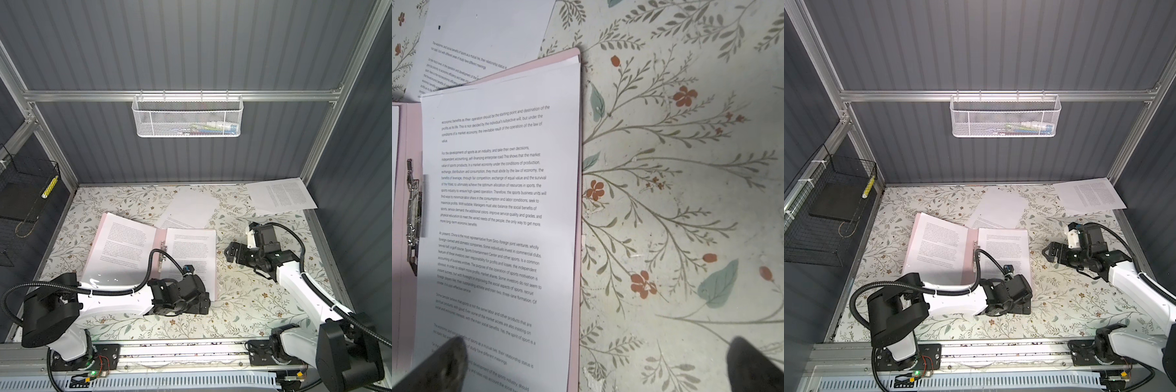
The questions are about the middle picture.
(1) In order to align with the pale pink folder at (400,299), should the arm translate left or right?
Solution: Left.
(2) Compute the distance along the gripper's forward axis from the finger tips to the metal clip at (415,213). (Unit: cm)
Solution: 20.8cm.
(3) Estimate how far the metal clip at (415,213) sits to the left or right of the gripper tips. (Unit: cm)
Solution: Left 21.1cm.
